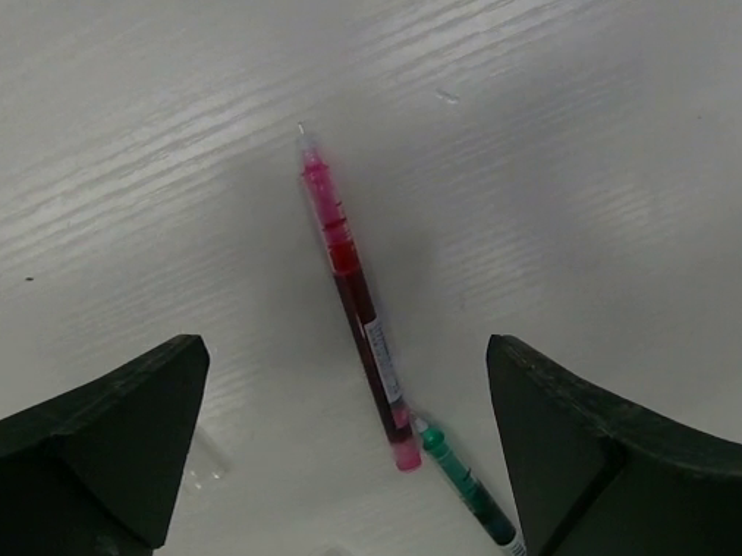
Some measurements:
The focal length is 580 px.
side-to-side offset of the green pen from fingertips 44 millimeters to the right or so.
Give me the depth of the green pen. It's 208 millimeters away.
